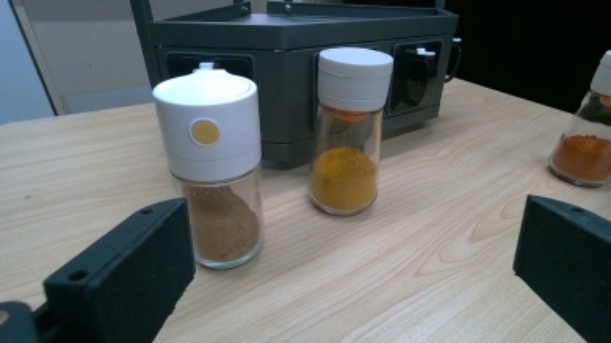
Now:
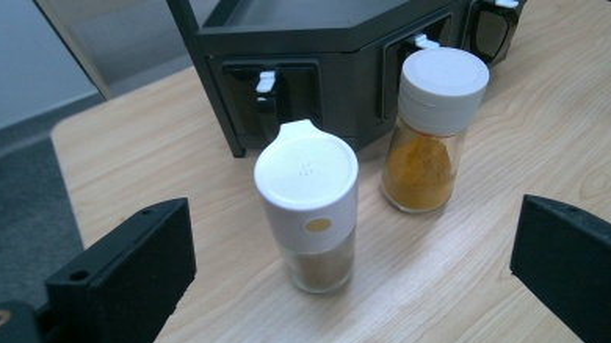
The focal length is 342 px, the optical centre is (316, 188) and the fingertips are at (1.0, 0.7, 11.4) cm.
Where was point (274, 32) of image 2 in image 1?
[217, 25]
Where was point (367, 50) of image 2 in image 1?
[300, 54]
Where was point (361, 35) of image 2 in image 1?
[294, 37]
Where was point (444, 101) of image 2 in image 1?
[352, 70]
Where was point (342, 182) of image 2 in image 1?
[238, 94]
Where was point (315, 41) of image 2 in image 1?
[252, 38]
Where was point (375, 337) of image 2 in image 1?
[270, 317]
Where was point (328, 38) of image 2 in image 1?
[264, 35]
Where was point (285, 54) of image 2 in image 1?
[225, 48]
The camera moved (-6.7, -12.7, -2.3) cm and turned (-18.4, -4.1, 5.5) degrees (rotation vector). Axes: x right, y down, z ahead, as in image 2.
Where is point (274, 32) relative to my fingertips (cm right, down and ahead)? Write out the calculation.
Same point in image 1: (217, 25)
Lens distortion: small
Corrected for the turn = (217, 25) rotated by (18.4, 4.1, -5.5) degrees = (198, -121)
Shift in y = -121 - 32 = -153 px
Pixels from centre = -121 - 188 = -309 px
Depth = (focal length * move down - pixels from centre * move ahead) / shift = (342 * (-12.7) - (-309) * (-2.3)) / (-153) = (-4343.4 - 710.7) / (-153) = -5054.1 / (-153) = 33.0 cm
Right of the camera ~ -4.1 cm
Down from the camera ~ -15.2 cm
From the fingertips = (right, down, depth) - fingertips = (-4.1, -15.2, 33.0) - (1.0, 0.7, 11.4) = (-5.1, -15.9, 21.6) cm
Between the fingers? no
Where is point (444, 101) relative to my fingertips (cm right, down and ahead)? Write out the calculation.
Same point in image 1: (352, 70)
Lens distortion: small
Corrected for the turn = (352, 70) rotated by (18.4, 4.1, -5.5) degrees = (367, -81)
Shift in y = -81 - 101 = -182 px
Pixels from centre = -81 - 188 = -269 px
Depth = (focal length * move down - pixels from centre * move ahead) / shift = (342 * (-12.7) - (-269) * (-2.3)) / (-182) = (-4343.4 - 618.7) / (-182) = -4962.1 / (-182) = 27.3 cm
Right of the camera = (x - centre x) * depth / focal length = (444 - 316) * 27.3 / 342 = 10.2 cm
Down from the camera = (y - centre y) * depth / focal length = (101 - 188) * 27.3 / 342 = -6.9 cm
From the fingertips = (right, down, depth) - fingertips = (10.2, -6.9, 27.3) - (1.0, 0.7, 11.4) = (9.2, -7.6, 15.9) cm
Between the fingers? no
